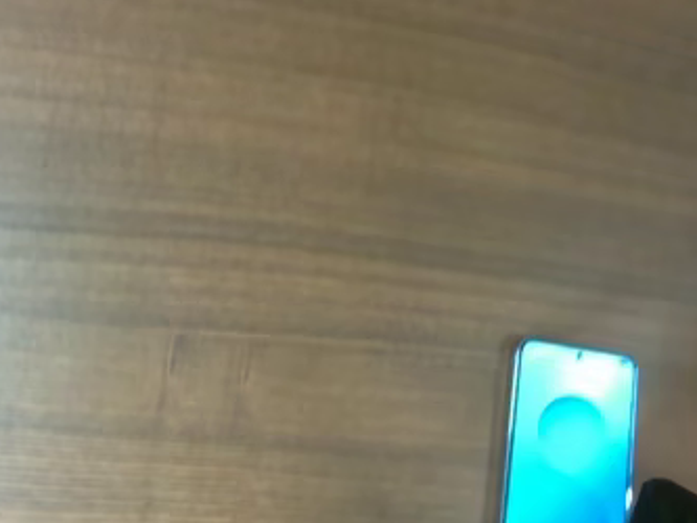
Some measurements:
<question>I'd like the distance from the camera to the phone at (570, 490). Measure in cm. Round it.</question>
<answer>36 centimeters</answer>
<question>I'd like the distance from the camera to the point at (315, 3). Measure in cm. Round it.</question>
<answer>38 centimeters</answer>
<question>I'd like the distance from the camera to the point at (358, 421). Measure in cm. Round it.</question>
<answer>34 centimeters</answer>
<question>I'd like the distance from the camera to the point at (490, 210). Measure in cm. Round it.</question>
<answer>38 centimeters</answer>
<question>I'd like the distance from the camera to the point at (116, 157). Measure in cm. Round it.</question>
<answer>34 centimeters</answer>
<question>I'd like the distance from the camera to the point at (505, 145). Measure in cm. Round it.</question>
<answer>39 centimeters</answer>
